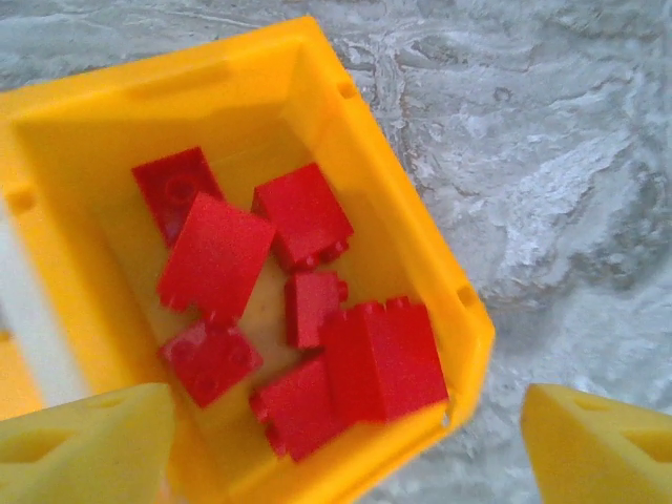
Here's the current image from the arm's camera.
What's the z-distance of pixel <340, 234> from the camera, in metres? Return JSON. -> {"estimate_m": 0.188}
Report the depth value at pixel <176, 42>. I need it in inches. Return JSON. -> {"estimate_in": 8.9}
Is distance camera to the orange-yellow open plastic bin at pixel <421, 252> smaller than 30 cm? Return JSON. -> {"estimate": true}
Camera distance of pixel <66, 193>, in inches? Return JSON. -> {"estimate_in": 5.7}
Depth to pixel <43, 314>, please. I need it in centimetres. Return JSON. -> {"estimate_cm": 11.2}
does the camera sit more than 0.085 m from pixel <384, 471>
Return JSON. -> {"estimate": true}
